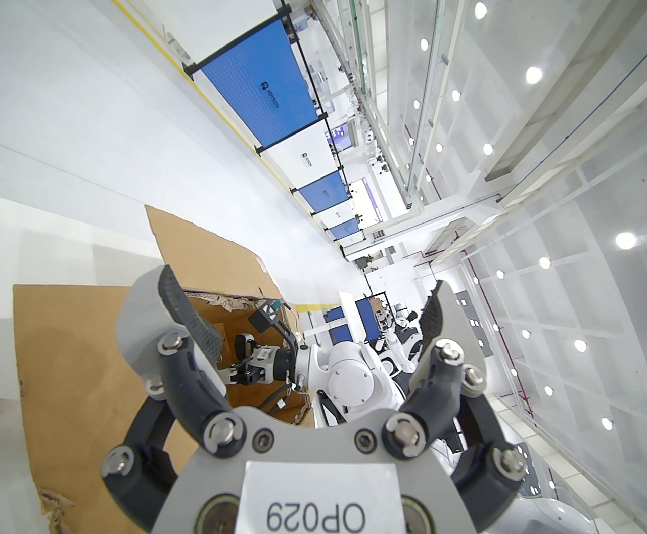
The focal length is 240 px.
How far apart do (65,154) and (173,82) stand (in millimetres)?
1673

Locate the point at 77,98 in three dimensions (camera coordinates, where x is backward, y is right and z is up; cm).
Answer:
(-107.4, -117.0, 85.8)

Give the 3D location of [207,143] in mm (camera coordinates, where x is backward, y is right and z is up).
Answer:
(-2303, -1038, 1254)

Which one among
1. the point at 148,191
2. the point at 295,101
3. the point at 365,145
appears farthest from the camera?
the point at 365,145

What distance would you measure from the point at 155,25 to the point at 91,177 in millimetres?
2153

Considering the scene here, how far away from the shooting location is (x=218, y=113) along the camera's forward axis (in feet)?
9.249

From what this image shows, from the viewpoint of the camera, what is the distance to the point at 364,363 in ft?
1.311

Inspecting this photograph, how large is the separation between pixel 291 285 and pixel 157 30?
113.71 inches

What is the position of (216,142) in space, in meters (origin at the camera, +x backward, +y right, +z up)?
(-2.515, -1.035, 1.383)

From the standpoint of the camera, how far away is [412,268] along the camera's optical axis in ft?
24.789

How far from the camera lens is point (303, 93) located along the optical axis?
3.038 m

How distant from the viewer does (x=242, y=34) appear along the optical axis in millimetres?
2212

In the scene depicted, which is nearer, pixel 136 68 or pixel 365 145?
pixel 136 68

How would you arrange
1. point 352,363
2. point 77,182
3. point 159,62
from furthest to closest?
point 159,62 > point 77,182 > point 352,363

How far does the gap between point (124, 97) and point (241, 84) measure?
5.607ft

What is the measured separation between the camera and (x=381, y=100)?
6.497 metres

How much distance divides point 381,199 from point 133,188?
6466mm

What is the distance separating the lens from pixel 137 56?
5.457 ft

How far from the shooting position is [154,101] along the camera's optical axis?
170.3 centimetres

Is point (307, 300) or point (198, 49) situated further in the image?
point (307, 300)

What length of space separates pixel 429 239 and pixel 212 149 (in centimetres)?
663.7

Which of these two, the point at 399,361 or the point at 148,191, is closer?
the point at 148,191

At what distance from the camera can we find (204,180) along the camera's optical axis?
200.1 cm
